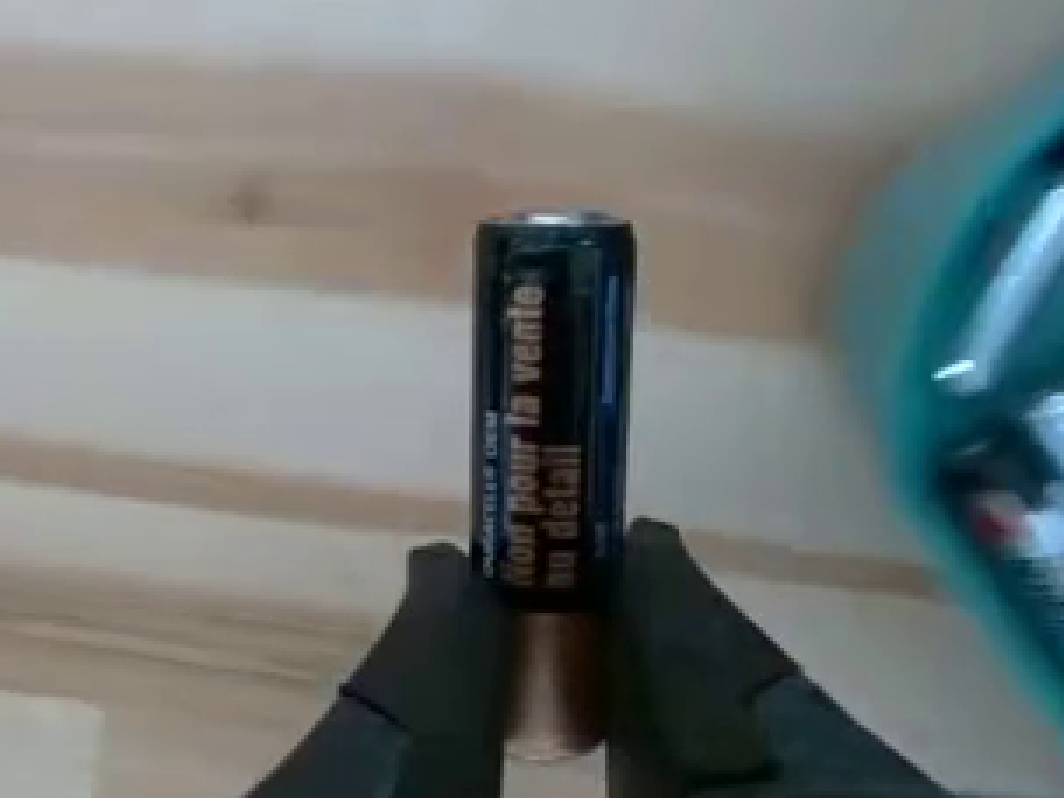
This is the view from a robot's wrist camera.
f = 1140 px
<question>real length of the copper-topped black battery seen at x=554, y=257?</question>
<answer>approx. 1.6in</answer>
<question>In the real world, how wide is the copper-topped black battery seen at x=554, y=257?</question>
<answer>approx. 0.5in</answer>
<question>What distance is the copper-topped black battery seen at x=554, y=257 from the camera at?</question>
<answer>approx. 3.5in</answer>
